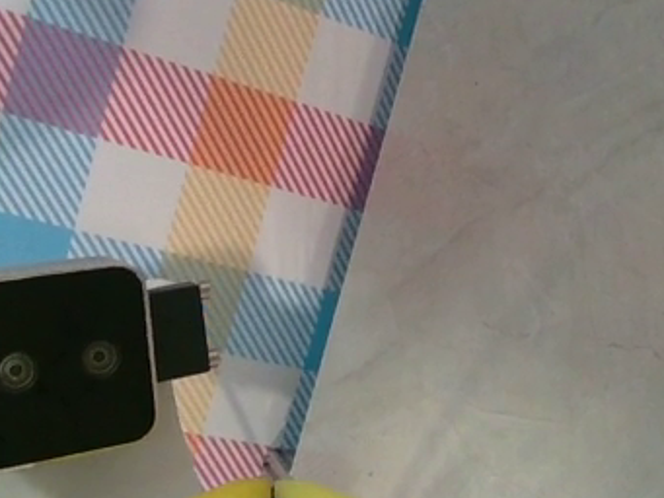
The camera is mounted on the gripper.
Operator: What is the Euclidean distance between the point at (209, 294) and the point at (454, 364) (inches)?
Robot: around 11.6 inches
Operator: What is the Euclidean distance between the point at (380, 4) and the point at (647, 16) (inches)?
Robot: around 14.3 inches
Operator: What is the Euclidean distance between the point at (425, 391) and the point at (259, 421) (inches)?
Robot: around 10.9 inches
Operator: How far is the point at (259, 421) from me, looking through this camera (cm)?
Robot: around 79.0 centimeters
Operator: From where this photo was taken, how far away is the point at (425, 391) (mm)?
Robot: around 563 millimeters
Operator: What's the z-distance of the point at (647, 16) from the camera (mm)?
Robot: around 450 millimeters
